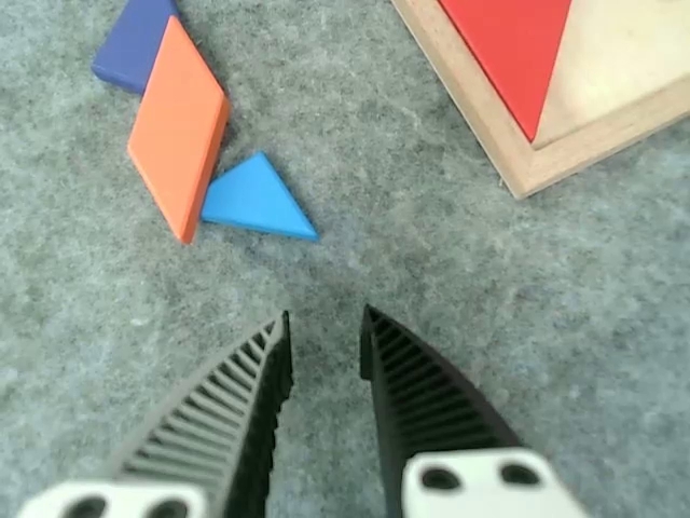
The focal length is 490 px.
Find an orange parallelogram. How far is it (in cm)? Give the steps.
Pixel: (174, 146)
Edges: (137, 117), (220, 142)
Size in the image = sqrt((220 - 137)^2 + (142 - 117)^2) = 87 px
Real size ≈ 2.6 cm
Depth = focal length * real size / size in the image = 490 * 2.6 / 87 = 14.6 cm
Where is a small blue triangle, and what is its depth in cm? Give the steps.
Pixel: (250, 199)
Edges: (259, 229), (270, 165)
Size in the image = sqrt((270 - 259)^2 + (229 - 165)^2) = 65 px
Real size ≈ 2.1 cm
Depth = focal length * real size / size in the image = 490 * 2.1 / 65 = 15.8 cm
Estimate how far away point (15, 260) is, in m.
0.158
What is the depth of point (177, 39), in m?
0.153
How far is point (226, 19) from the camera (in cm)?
17.7
